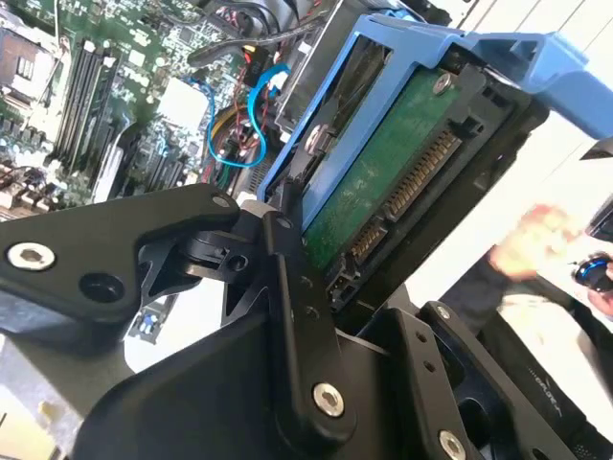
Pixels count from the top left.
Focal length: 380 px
Q: Where along the depth axis is pixel 186,45, counting from the camera? In centimetres, please.
A: 38.2
Q: From the camera's point of view, is pixel 122,372 more than 3 centimetres away? Reply YES or NO.
A: YES
Q: From pixel 388,278, how far is pixel 451,83? In centimetres, please.
A: 5.6
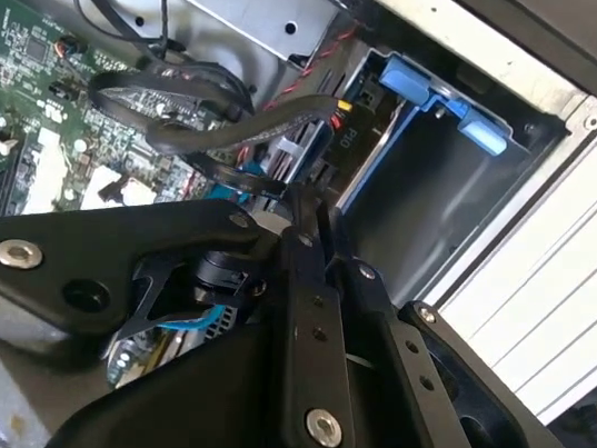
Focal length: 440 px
Q: Where along the depth axis is pixel 546,22, counting from the camera? In centimetres, please.
A: 12.5
Q: From the camera's point of view, is pixel 176,217 more than 8 centimetres away? Reply YES or NO.
A: YES
Q: From pixel 546,22, how far is pixel 168,39? In centimetres, please.
A: 21.7
